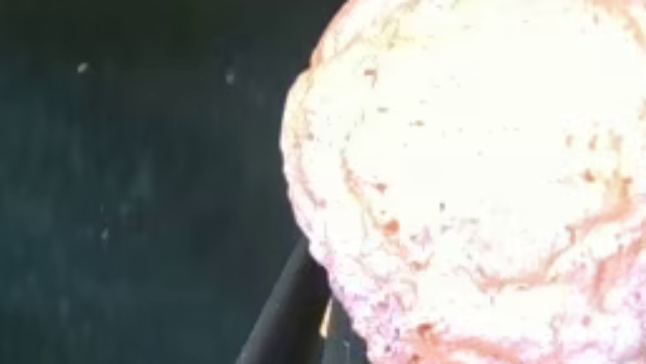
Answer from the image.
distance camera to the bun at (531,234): 0.082m
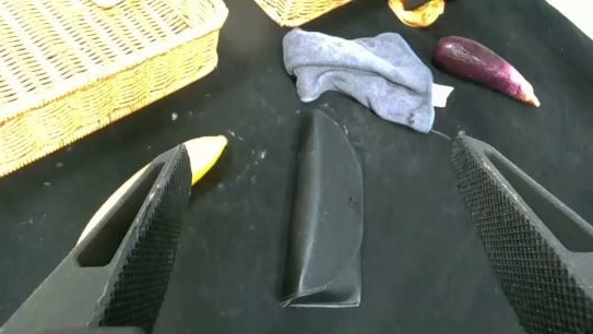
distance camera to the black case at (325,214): 0.295m
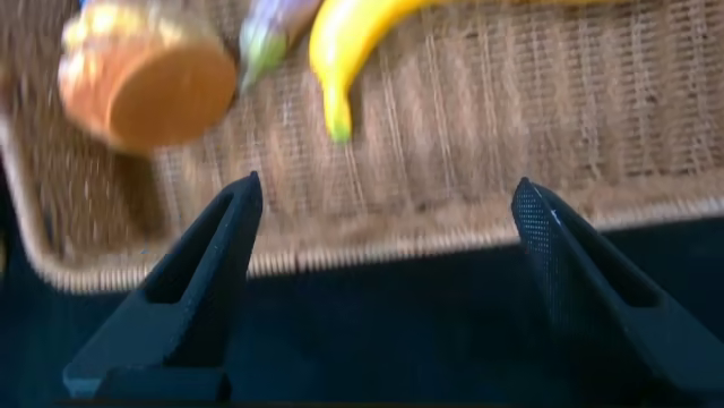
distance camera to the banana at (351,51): 0.200m
